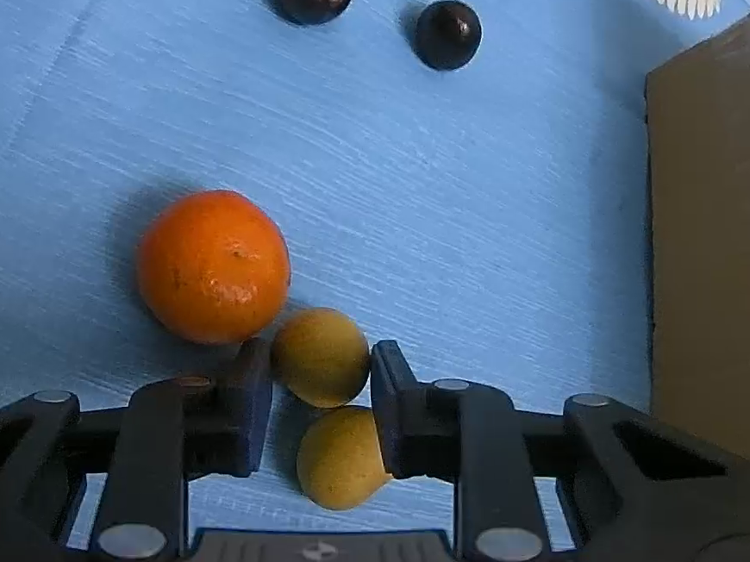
Could you tell me how far apart the blue cloth at (81, 58) and the yellow-green fruit at (321, 353) really are?
11.0 cm.
Quick check: width of the yellow-green fruit at (321, 353)?
2.4 cm.
From this photo, how wide is the larger orange at (210, 260)?
3.7 cm.
Say which is more distant from the camera: the blue cloth at (81, 58) or the yellow-green fruit at (321, 353).
The blue cloth.
